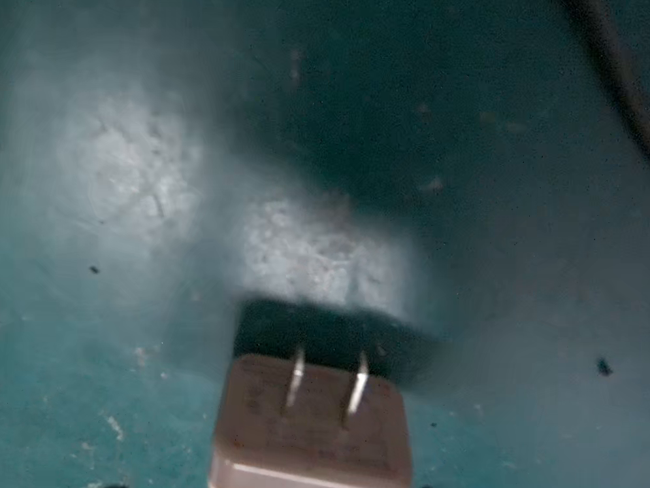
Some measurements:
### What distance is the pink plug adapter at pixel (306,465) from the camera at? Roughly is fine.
85mm.

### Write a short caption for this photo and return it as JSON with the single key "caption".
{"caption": "A plug adapter with two metal prongs on a worn teal surface"}

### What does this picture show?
A blurry close-up shows a pinkish-beige plug adapter with two metal prongs on a scuffed teal surface with bright reflections.

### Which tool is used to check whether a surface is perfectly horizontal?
A spirit level

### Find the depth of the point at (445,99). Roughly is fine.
76mm.

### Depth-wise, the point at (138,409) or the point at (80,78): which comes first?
The point at (80,78).

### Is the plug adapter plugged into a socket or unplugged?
Unplugged

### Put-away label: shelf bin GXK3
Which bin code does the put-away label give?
GXK3

